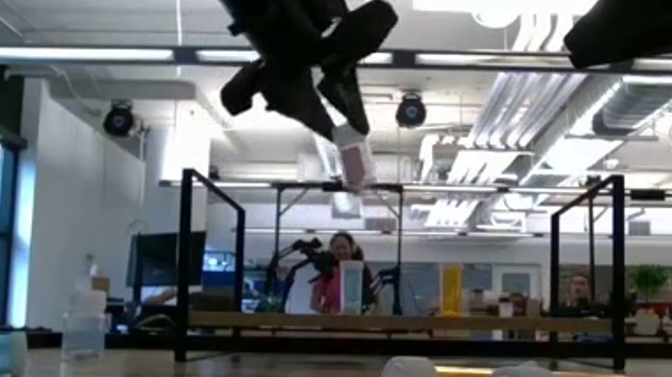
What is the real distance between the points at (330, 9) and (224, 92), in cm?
12.7
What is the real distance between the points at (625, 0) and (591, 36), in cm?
2.6
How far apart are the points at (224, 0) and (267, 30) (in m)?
0.040
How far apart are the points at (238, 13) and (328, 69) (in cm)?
8.5
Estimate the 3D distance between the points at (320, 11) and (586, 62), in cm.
23.7
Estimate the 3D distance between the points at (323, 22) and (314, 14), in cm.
1.2
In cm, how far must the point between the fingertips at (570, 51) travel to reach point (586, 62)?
2.0
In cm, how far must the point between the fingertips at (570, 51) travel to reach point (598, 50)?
2.5
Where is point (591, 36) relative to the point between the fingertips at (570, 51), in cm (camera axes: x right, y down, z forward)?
0.4, 0.1, -2.9
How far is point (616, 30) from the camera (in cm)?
35.7
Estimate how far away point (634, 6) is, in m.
0.351
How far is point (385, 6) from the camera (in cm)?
47.4
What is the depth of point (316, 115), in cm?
55.8
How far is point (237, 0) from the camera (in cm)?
46.7
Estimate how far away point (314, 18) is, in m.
0.511
